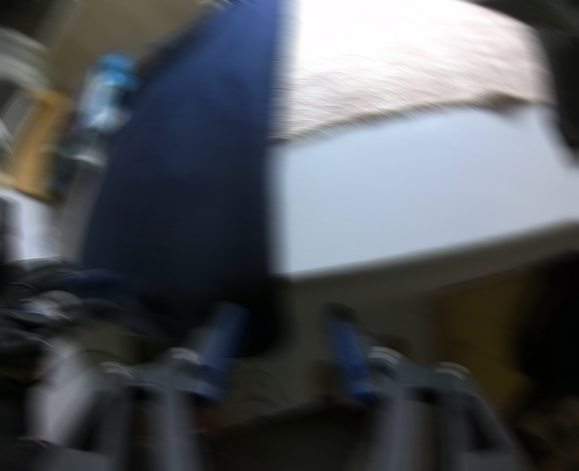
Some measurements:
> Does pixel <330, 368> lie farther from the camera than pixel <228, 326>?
Yes
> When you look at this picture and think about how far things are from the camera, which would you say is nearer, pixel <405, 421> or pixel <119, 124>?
pixel <405, 421>
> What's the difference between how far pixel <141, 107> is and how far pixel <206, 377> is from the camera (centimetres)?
21.0
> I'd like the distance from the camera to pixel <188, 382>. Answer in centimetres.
6.2
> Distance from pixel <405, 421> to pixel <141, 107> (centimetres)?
42.6
